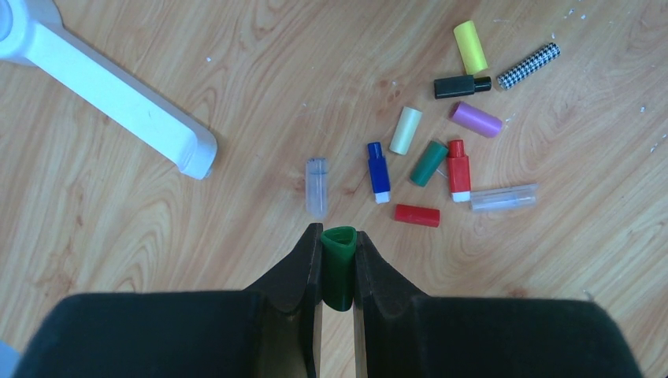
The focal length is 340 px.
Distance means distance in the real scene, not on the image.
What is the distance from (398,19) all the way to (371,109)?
0.06m

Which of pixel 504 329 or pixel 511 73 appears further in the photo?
pixel 511 73

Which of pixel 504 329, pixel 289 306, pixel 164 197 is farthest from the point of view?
pixel 164 197

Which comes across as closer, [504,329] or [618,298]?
[504,329]

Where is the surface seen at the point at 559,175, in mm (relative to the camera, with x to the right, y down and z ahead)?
(144, -11, 220)

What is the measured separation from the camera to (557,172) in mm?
220

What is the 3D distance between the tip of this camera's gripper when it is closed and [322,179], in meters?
0.10

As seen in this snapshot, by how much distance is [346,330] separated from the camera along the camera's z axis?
0.27 meters

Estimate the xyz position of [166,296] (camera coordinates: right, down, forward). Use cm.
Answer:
(-1.8, 1.1, 3.5)

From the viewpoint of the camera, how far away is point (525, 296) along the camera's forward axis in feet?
0.79

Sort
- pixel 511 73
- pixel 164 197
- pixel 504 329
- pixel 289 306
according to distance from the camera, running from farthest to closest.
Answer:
pixel 164 197 > pixel 511 73 > pixel 289 306 > pixel 504 329

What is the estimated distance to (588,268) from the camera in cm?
22.9

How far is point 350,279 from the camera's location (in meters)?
0.12

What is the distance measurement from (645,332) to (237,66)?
1.115ft

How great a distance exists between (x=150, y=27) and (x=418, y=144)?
213 mm

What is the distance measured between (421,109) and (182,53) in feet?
0.58

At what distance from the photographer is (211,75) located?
0.810ft

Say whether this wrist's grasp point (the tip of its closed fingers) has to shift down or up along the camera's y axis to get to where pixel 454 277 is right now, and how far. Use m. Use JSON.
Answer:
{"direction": "down", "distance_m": 0.044}

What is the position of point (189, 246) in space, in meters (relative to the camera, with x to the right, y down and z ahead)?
(-0.125, 0.044, 0.281)

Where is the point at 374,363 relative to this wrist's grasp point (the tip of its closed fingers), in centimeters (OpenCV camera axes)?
(0.7, 1.2, -8.9)

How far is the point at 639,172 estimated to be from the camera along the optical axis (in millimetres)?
212

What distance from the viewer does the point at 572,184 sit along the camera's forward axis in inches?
8.66

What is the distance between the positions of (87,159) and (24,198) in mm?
81

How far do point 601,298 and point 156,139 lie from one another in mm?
332

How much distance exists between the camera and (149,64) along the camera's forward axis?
0.25 m

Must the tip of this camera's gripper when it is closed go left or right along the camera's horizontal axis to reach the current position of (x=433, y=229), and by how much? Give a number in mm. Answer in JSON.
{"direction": "right", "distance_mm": 68}

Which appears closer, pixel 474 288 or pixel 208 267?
pixel 474 288
